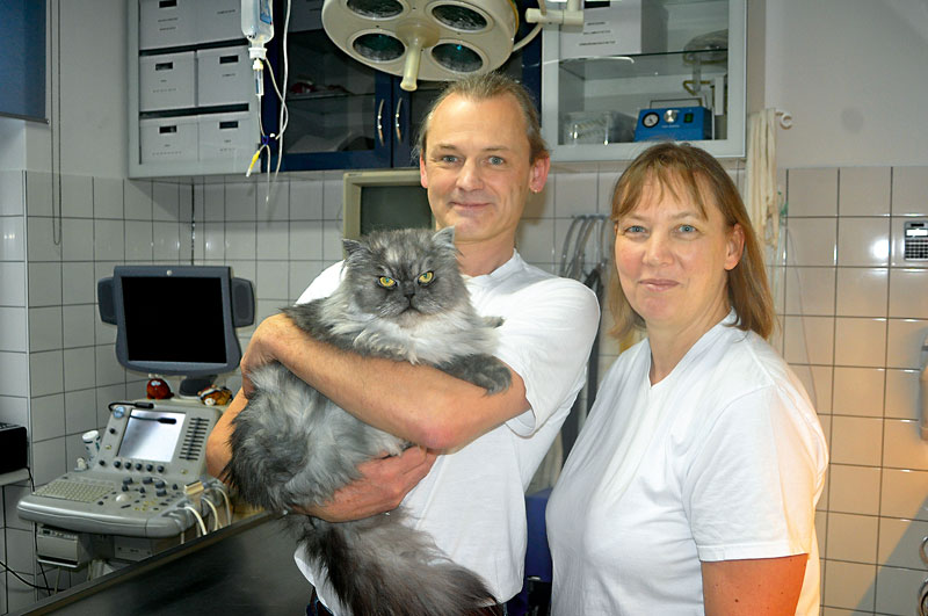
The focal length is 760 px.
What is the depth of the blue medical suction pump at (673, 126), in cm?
266.6
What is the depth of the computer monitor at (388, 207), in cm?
301.4
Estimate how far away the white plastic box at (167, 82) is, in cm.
344.9
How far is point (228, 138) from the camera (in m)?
3.31
